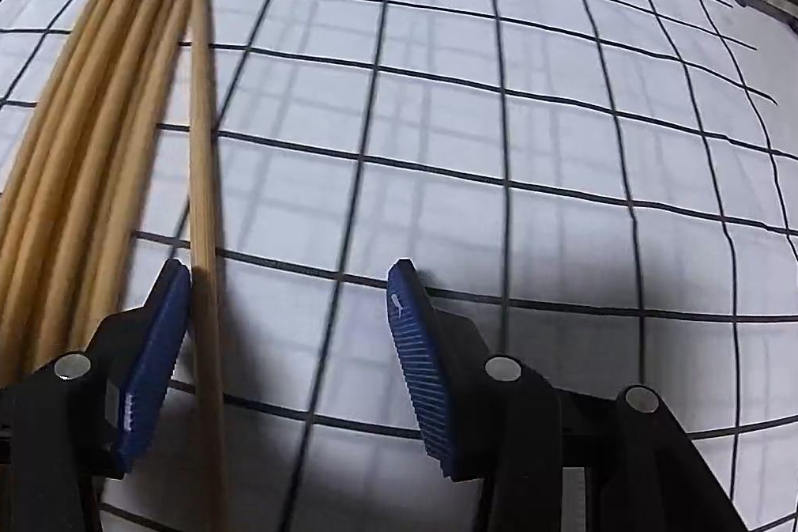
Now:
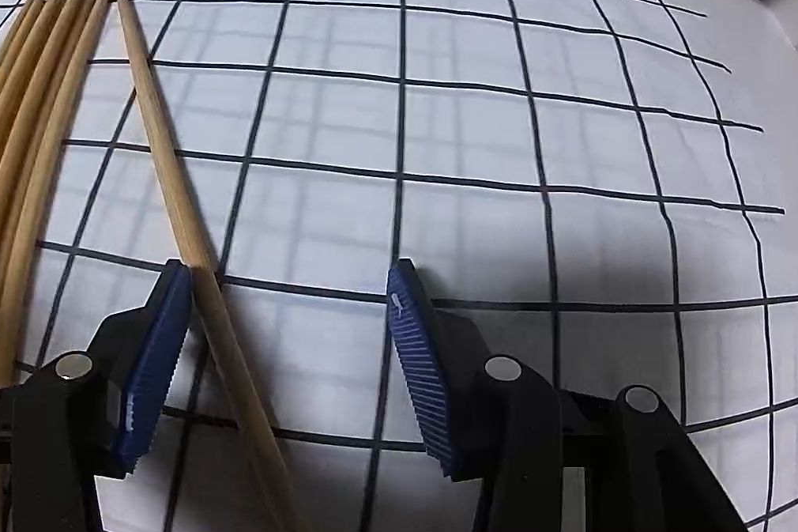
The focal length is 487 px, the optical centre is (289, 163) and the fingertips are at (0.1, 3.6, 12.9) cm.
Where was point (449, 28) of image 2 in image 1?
[537, 42]
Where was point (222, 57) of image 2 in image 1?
[324, 50]
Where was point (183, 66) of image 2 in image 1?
[283, 57]
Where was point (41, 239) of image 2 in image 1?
[136, 227]
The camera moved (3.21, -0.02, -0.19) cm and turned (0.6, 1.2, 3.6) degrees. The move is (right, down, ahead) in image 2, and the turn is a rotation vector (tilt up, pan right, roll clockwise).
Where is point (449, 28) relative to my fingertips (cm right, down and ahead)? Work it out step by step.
In image 1: (537, 42)
Lens distortion: too large to triangulate
Estimated depth ≈ 17.9 cm
Right of the camera ≈ 6.3 cm
Down from the camera ≈ -5.3 cm
Offset = (right, down, depth) − fingertips = (6.3, -5.3, 17.9) − (0.1, 3.6, 12.9) = (6.2, -8.9, 5.0) cm
Is that point where the fingertips would close? no
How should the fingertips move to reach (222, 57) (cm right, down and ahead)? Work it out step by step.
In image 1: (324, 50)
Lens distortion: small
Corrected for the turn = (324, 50) rotated by (-0.6, -1.2, -3.6) degrees = (307, 54)
Parallax in x = 307 − 222 = 85 px
Pixels from centre = 307 − 289 = 18 px
Depth = (focal length × move right − pixels from centre × move ahead) ÷ parallax = (487 × 3.21 − 18 × (-0.19)) ÷ 85 = (1563.27 − (-3.42)) ÷ 85 = 1566.69 ÷ 85 = 18.4 cm
Right of the camera = (x − centre x) × depth ÷ focal length = (222 − 289) × 18.4 ÷ 487 = -2.5 cm
Down from the camera = (y − centre y) × depth ÷ focal length = (57 − 163) × 18.4 ÷ 487 = -4.0 cm
Offset = (right, down, depth) − fingertips = (-2.5, -4.0, 18.4) − (0.1, 3.6, 12.9) = (-2.6, -7.6, 5.5) cm
Is that point where the fingertips would close? no
